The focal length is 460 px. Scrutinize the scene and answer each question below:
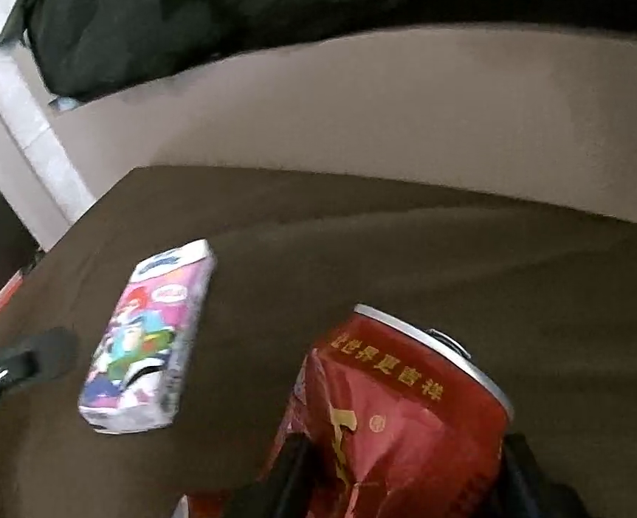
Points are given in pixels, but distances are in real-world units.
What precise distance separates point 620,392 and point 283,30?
24.9cm

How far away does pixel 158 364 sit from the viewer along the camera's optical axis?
193 mm

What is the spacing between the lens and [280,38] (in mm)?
253

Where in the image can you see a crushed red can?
[394, 455]

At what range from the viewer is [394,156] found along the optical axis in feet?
0.866

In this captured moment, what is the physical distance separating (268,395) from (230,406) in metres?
0.019

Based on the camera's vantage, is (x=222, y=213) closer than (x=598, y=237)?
No

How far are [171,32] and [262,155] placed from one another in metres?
0.123

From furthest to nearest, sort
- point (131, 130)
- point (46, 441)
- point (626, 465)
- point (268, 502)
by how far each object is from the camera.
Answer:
1. point (131, 130)
2. point (46, 441)
3. point (626, 465)
4. point (268, 502)

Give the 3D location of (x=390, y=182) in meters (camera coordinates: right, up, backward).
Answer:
(0.043, 0.047, -0.273)

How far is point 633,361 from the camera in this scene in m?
0.133

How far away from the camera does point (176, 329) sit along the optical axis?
0.687 feet

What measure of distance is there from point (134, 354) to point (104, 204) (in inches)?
12.51

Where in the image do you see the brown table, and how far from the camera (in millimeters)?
(629, 344), 139 millimeters

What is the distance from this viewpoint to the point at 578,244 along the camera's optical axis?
183mm

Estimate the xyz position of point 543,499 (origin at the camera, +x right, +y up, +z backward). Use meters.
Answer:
(0.044, -0.048, -0.074)

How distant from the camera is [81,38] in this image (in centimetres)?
38.2

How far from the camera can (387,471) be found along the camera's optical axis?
8.8cm

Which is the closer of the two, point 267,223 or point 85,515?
point 85,515
